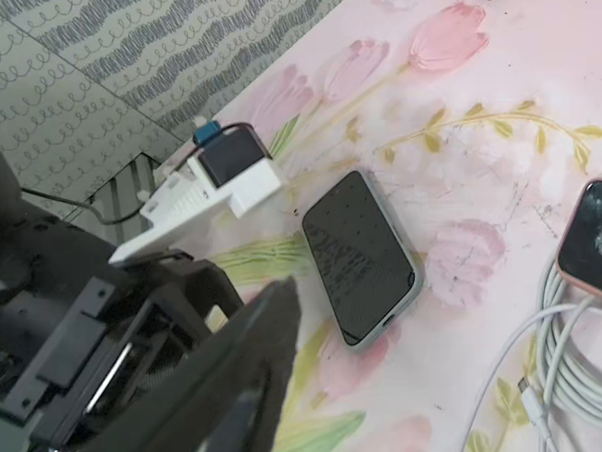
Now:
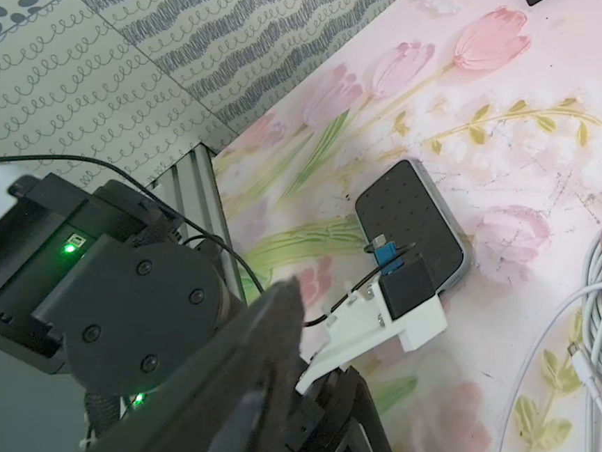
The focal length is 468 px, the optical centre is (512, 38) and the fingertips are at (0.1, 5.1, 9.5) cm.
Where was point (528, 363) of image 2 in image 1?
[482, 394]
